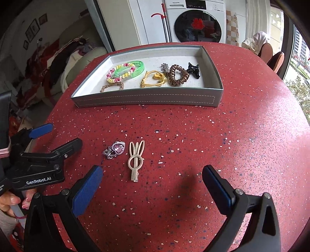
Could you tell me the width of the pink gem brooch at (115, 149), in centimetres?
1.7 cm.
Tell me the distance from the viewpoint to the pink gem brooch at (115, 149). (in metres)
0.149 m.
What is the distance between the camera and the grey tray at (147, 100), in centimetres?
18.7 cm.
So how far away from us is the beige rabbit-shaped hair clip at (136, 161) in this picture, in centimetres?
14.3 cm.
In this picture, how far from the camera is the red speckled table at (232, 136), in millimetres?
137 mm.
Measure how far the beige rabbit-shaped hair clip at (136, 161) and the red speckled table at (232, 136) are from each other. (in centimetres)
13.5 cm.
